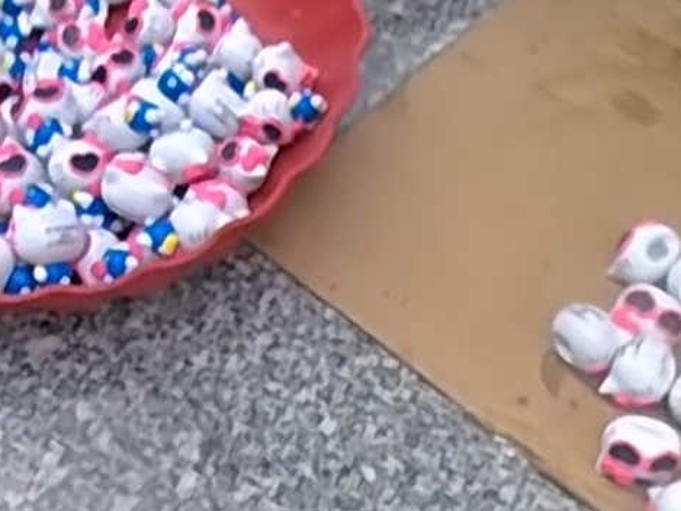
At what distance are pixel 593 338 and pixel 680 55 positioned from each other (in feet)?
0.56

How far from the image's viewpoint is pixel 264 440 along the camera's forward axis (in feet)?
1.27

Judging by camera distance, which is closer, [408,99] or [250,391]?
[250,391]

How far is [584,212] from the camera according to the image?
43.8 cm

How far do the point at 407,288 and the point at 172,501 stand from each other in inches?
4.84

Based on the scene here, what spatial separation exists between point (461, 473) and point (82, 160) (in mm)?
182

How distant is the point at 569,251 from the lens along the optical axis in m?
0.43

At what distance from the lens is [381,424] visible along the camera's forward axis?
15.40 inches

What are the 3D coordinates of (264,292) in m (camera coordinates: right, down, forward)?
(-0.030, 0.015, 0.424)

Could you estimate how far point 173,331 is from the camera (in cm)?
41.3

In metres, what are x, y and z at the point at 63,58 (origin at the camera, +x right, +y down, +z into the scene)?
(-0.121, -0.085, 0.468)

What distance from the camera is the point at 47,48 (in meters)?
0.47

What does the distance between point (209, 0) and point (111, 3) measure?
46mm

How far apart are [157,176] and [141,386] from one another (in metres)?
0.08

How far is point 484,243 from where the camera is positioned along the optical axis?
0.43 meters

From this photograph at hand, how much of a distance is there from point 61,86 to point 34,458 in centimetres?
14.9

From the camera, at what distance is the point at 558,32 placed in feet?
1.65

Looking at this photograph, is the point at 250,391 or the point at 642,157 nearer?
the point at 250,391

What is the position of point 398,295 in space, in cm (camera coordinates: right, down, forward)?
(2.2, 1.6, 41.8)

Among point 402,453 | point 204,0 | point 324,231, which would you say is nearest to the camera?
point 402,453

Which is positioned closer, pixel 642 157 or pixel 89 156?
pixel 89 156

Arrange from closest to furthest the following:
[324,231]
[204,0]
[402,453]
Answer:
[402,453] → [324,231] → [204,0]

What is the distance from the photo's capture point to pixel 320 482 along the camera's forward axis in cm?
37.9
